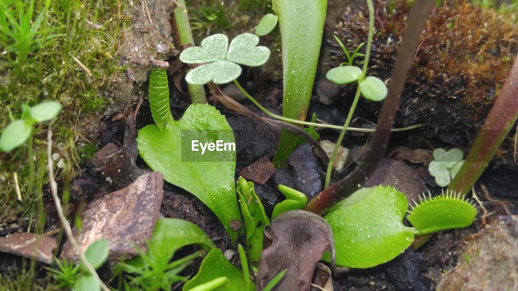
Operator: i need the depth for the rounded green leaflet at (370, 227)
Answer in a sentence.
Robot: The rounded green leaflet at (370, 227) appears at a camera distance of 9 centimeters.
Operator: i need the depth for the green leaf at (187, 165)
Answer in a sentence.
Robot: The green leaf at (187, 165) appears at a camera distance of 10 centimeters.
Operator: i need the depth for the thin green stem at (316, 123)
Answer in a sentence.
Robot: The thin green stem at (316, 123) appears at a camera distance of 10 centimeters.
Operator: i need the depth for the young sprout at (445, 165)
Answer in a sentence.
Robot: The young sprout at (445, 165) appears at a camera distance of 10 centimeters.
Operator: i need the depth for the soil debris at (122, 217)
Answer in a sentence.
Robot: The soil debris at (122, 217) appears at a camera distance of 8 centimeters.
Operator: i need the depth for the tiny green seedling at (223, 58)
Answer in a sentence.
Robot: The tiny green seedling at (223, 58) appears at a camera distance of 9 centimeters.
